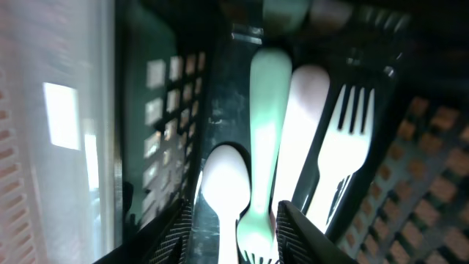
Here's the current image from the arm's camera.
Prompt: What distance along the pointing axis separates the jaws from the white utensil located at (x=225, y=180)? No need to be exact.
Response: about 54 mm

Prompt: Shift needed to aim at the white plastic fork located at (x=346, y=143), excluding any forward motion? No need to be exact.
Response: right: 65 mm, then up: 8 mm

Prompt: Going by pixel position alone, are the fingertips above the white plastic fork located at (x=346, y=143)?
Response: no

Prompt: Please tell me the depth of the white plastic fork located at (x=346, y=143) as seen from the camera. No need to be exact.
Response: about 136 mm

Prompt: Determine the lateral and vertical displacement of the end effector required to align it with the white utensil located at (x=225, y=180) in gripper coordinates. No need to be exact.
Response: left: 5 mm, then down: 21 mm

